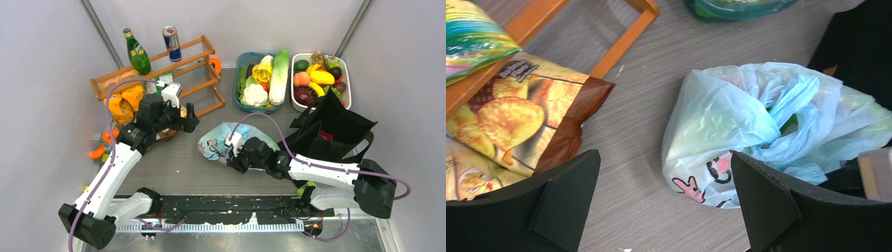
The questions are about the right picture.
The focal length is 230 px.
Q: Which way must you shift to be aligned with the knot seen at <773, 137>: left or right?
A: right
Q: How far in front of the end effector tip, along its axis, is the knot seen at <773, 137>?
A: 3.4 inches
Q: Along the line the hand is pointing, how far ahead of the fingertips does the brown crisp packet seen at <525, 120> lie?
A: 3.8 inches
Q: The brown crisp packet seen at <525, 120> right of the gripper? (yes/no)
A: no
